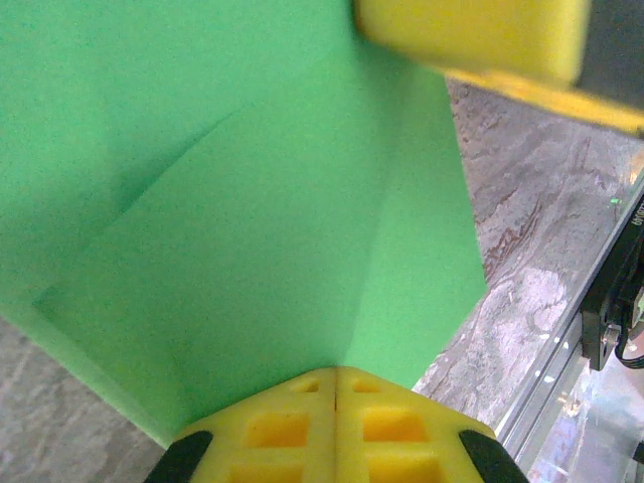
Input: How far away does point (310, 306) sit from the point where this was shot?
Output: 3.3 inches
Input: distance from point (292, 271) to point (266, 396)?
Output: 1.0 inches
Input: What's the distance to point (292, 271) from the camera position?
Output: 3.1 inches
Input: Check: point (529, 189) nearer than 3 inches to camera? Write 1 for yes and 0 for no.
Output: 0
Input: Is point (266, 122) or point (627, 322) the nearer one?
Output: point (266, 122)
